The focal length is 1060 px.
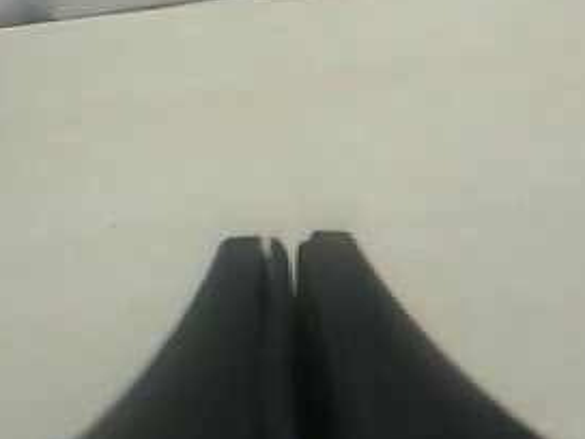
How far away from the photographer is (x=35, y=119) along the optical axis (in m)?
0.58

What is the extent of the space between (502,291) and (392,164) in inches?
4.01

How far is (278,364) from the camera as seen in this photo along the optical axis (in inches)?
3.72

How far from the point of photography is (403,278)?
17.09 inches

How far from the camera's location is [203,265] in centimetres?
45.6

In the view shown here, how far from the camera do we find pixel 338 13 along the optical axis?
2.107 feet

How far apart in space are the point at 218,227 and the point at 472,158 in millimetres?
123

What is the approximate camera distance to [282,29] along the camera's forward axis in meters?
0.64

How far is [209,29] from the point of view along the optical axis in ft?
2.13

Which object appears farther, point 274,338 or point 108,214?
point 108,214

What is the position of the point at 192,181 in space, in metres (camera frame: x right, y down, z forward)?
(-0.048, -0.018, 0.510)

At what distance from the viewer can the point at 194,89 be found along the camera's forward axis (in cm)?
58.6

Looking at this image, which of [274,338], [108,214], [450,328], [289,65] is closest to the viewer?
[274,338]

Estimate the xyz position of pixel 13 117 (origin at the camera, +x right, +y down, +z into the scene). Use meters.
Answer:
(-0.155, -0.057, 0.586)

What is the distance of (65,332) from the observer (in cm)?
43.3

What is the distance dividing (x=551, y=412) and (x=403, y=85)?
23.6 centimetres

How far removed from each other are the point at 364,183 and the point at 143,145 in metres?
0.12

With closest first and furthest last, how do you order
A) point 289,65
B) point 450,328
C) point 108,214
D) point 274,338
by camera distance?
point 274,338 < point 450,328 < point 108,214 < point 289,65

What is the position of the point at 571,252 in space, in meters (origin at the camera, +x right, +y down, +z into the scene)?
(0.112, 0.013, 0.434)

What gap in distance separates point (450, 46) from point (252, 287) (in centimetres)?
50.7

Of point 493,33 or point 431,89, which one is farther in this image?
point 493,33

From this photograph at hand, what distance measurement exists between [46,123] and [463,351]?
28.3 centimetres
